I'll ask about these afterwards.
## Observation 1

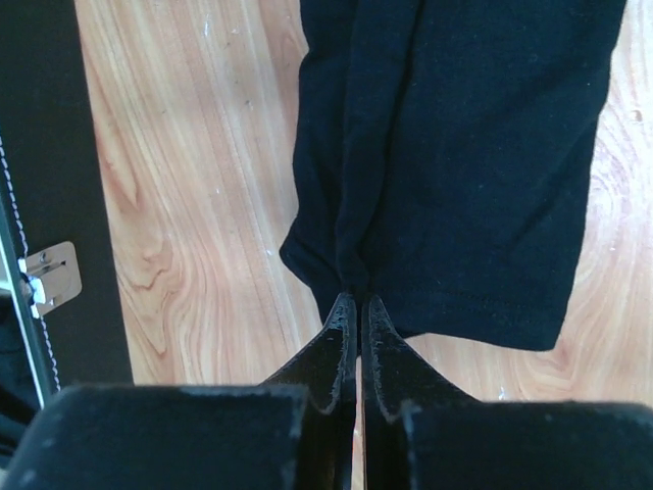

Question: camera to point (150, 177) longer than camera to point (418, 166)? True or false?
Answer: True

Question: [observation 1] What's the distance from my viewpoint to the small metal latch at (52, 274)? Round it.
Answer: 19 cm

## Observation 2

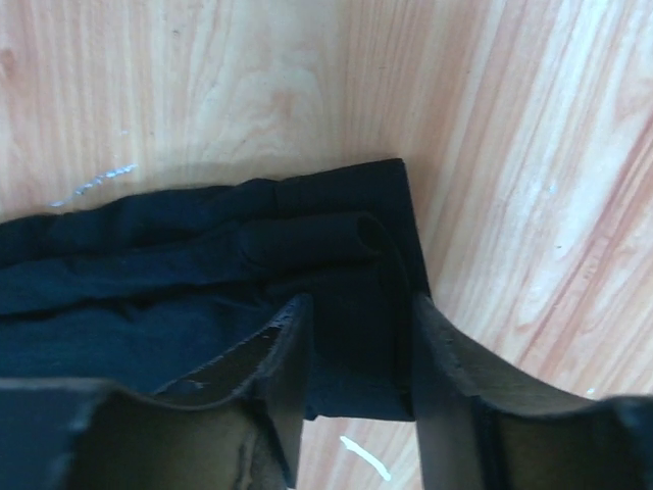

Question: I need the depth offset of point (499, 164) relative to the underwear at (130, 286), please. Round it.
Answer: -4 cm

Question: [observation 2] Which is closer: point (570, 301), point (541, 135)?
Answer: Point (541, 135)

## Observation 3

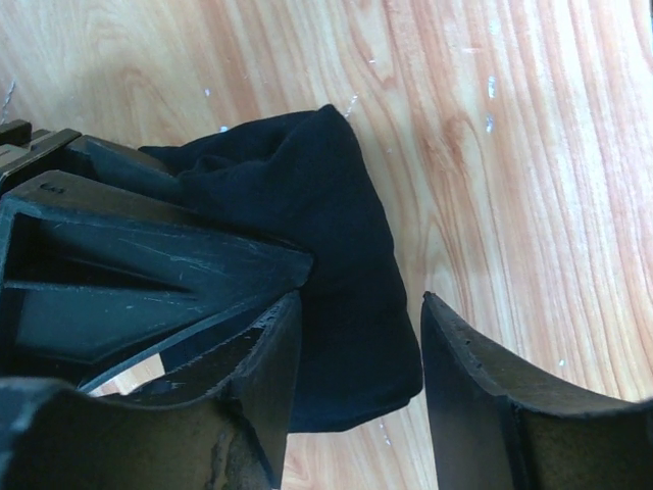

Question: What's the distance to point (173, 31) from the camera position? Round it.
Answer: 16 cm

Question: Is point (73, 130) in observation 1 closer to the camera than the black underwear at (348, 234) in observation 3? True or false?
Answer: False

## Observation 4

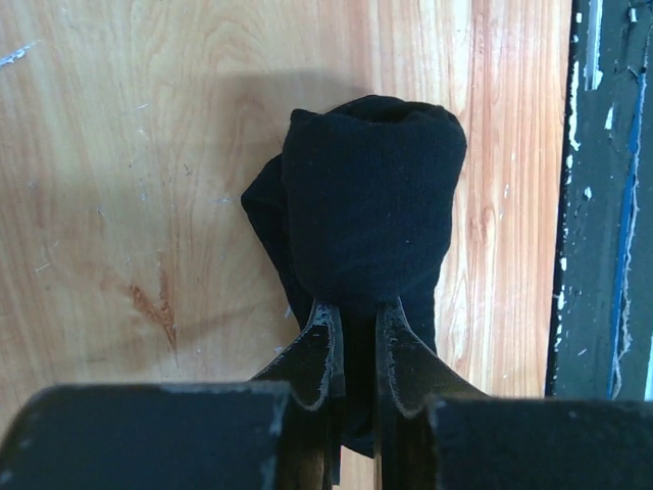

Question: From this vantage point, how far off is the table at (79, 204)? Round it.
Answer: 12 cm

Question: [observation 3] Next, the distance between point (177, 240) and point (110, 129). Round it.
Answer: 8 cm

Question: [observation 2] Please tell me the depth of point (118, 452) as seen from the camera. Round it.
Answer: 4 cm

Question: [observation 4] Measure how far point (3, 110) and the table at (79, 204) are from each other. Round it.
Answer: 3 cm

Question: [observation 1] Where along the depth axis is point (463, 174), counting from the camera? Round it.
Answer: 16 cm

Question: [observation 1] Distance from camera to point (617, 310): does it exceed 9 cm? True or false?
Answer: True

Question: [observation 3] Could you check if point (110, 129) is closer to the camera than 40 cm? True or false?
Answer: True

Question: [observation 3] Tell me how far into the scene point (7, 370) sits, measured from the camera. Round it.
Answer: 13 cm

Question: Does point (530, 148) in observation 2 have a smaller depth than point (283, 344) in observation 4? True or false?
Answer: True

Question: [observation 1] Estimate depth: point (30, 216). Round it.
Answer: 18 cm

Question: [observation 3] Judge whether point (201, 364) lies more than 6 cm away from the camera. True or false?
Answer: True

